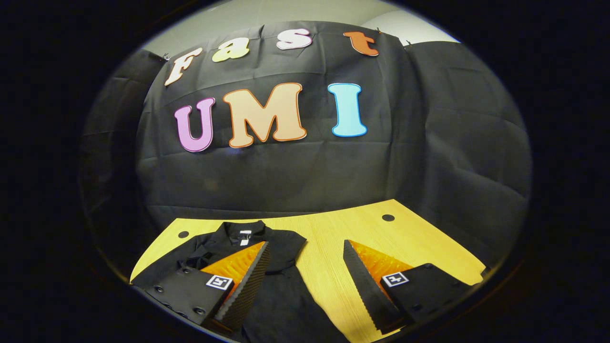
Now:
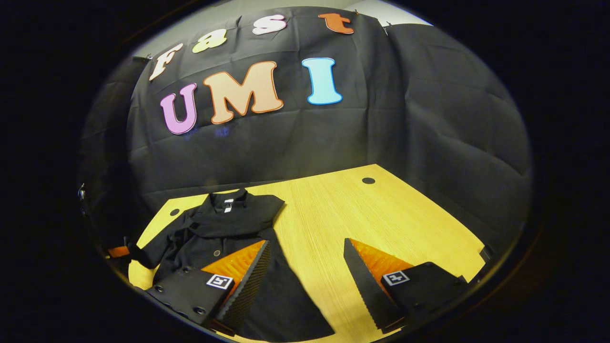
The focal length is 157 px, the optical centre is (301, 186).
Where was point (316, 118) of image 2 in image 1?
[339, 152]
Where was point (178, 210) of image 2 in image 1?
[187, 233]
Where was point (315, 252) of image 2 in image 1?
[341, 294]
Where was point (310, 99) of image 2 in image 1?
[334, 130]
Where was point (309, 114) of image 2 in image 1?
[333, 147]
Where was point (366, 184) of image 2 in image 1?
[386, 221]
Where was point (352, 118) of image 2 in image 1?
[375, 152]
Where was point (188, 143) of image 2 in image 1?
[202, 163]
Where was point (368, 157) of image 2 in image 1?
[387, 194]
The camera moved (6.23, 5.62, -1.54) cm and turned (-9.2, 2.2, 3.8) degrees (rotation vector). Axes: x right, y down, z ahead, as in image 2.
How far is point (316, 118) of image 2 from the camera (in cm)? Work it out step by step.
In image 1: (339, 152)
Lens distortion: too large to triangulate
Estimated depth ≈ 65.7 cm
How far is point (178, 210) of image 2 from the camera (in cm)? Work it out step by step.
In image 1: (187, 233)
Lens distortion: too large to triangulate
Estimated depth ≈ 51.1 cm
